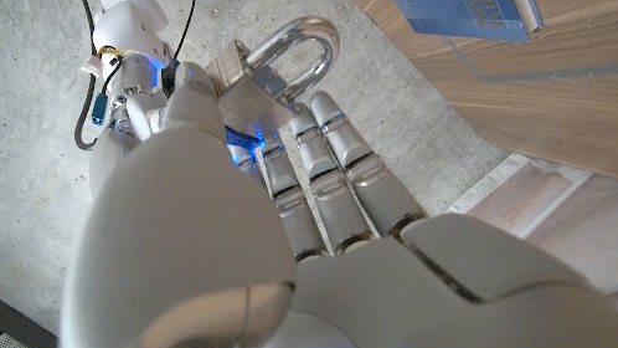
Measured in 3D, the distance from the spot at pixel column 195, row 15 to the spot at pixel column 501, row 170 is 0.92 metres.
Going straight from the spot at pixel column 57, row 49 to the spot at pixel column 6, row 187 covers 0.50 metres.
From where the picture was taken, the spot at pixel column 501, row 170 is about 0.81 metres away.
From the lens, the spot at pixel column 195, row 15 is about 0.77 metres away.
Checking the spot at pixel column 57, row 49 against the spot at pixel column 58, row 244, the farther from the camera turns out to be the spot at pixel column 58, row 244.
The photo places the spot at pixel column 6, row 187 at a depth of 0.84 metres.
The distance between the lens and the spot at pixel column 27, row 25 is 0.73 metres.
